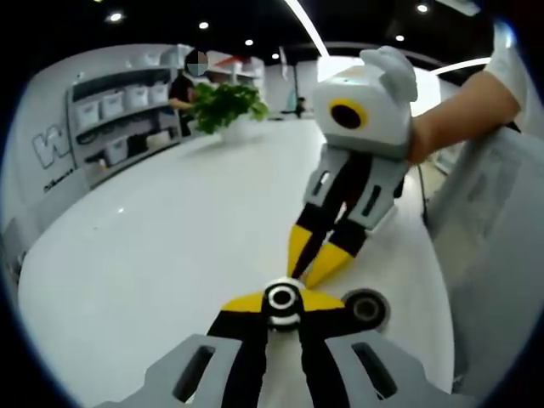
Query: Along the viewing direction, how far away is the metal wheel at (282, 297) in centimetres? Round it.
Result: 12 cm
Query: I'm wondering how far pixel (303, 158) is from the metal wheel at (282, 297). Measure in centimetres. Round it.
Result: 40 cm
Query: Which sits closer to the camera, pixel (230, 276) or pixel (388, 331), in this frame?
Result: pixel (388, 331)
